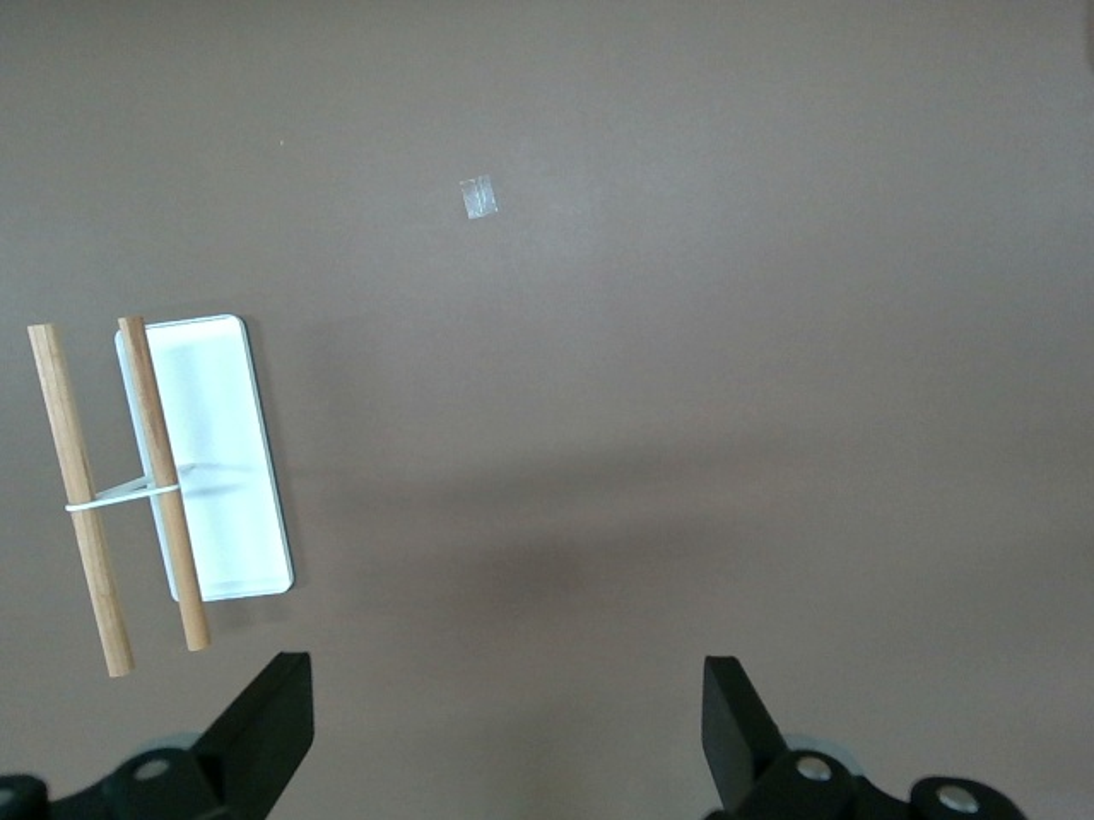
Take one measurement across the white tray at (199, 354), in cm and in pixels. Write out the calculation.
Physical size: about 23.9 cm
Opposite edges: (193, 320), (248, 594)
Size in the image = sqrt((248 - 193)^2 + (594 - 320)^2) = 279 px
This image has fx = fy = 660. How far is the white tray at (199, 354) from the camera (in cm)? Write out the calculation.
Distance = focal length * physical size / size in the image = 660 * 23.9 / 279 = 56.5 cm
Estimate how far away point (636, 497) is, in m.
0.560
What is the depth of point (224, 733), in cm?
11.6
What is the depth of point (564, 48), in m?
0.509
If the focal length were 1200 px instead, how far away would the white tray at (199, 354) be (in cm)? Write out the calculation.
Distance = focal length * physical size / size in the image = 1200 * 23.9 / 279 = 102.8 cm
